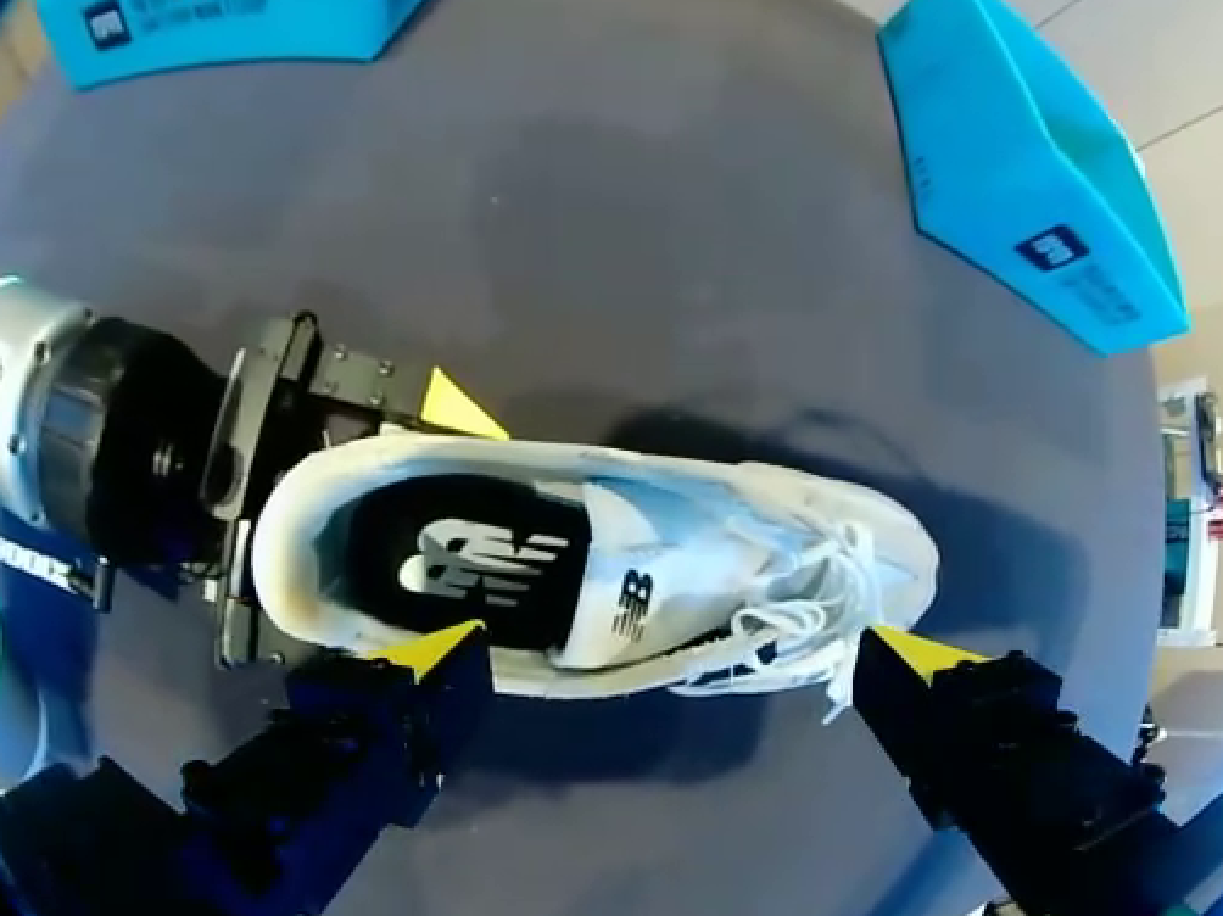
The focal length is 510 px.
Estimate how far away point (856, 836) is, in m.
0.257
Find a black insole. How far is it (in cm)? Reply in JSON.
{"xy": [432, 551], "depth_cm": 16.5}
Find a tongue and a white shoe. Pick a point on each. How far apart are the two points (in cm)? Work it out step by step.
Tongue: pixel (671, 576), depth: about 14.1 cm
White shoe: pixel (617, 571), depth: about 13.3 cm
Offset across the image: about 1.5 cm
Depth offset = 14.1 - 13.3 = 0.8 cm
Straight-line distance = sqrt(offset across the image^2 + depth offset^2) = sqrt(1.5^2 + 0.8^2) = 1.7 cm
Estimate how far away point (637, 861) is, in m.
0.209
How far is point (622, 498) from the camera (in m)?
0.136
